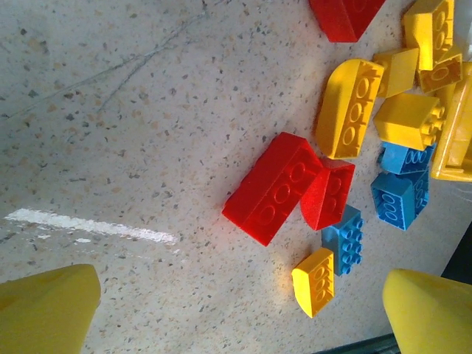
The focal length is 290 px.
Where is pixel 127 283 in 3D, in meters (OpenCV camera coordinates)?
(-0.059, 0.058, 0.156)

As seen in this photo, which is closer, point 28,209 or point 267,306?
point 28,209

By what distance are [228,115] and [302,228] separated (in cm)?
12.9

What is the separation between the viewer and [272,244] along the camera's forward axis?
0.730ft

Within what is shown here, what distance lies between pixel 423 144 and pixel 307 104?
0.117m

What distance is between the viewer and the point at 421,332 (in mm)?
75

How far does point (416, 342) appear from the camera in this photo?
0.077m

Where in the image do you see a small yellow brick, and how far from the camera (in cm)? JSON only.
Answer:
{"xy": [315, 280], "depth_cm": 24.0}

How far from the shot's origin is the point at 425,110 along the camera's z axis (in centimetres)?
22.2

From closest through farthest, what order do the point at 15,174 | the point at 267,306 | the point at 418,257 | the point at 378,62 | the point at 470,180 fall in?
the point at 15,174 → the point at 378,62 → the point at 267,306 → the point at 470,180 → the point at 418,257

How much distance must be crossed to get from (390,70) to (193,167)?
0.164 m

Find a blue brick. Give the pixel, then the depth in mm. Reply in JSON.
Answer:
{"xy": [347, 240], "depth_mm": 254}

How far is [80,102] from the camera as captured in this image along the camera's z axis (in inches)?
4.44

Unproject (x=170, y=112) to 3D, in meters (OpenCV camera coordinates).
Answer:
(-0.031, -0.030, 0.137)

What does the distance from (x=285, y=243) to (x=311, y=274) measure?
33 mm

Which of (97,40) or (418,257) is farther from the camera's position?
(418,257)

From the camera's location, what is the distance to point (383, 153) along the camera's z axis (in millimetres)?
280

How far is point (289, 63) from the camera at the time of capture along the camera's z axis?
170 millimetres

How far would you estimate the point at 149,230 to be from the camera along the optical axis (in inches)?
6.02
